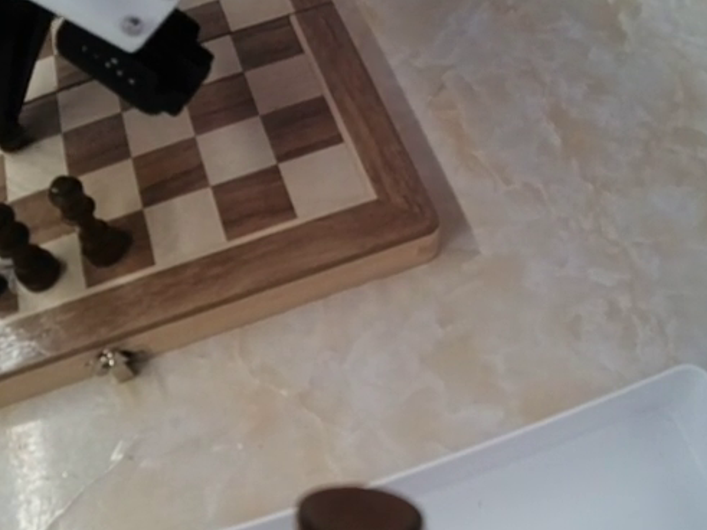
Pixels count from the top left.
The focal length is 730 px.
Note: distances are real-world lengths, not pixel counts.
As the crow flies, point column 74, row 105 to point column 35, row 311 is 0.112 metres.
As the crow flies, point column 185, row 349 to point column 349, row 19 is 0.204 metres.
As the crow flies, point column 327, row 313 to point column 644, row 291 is 0.134 metres.
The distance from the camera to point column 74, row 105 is 0.342 metres.
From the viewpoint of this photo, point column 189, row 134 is 0.327 metres away.
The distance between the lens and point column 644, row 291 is 0.300 metres.
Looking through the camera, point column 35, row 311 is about 0.288 metres away.
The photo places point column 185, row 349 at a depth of 0.302 metres.
